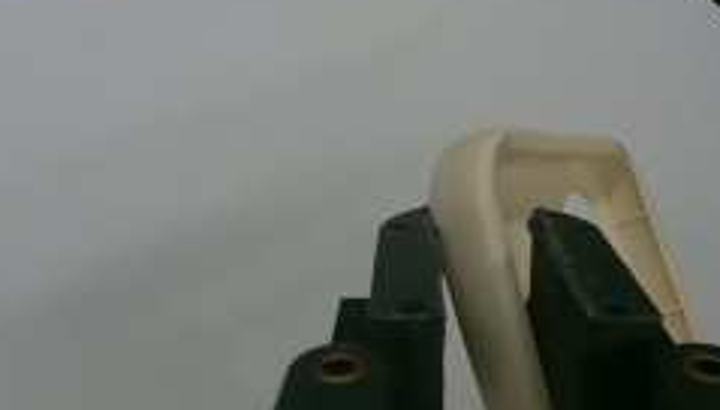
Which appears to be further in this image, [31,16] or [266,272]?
[31,16]

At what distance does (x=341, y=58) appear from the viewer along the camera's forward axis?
0.320 meters

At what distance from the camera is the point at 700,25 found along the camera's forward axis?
39.5cm

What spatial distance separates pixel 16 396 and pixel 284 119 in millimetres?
146

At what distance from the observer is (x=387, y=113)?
0.306 meters

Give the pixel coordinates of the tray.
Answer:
(477,182)

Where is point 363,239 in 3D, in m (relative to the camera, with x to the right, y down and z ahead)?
(0.002, 0.014, 0.265)

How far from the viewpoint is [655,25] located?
1.268ft

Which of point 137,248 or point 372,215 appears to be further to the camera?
point 372,215

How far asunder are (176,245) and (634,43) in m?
0.282

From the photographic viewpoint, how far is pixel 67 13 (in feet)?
0.998

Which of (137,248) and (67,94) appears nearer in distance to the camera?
(137,248)

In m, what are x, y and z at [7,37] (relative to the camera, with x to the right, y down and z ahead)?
(-0.146, -0.070, 0.290)

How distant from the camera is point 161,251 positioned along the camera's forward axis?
24.7 centimetres

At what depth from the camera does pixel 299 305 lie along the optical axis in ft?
0.803

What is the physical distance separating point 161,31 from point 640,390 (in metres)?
0.283

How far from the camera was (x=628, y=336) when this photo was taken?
0.238 feet

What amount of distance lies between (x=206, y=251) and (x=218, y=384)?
5.1 cm
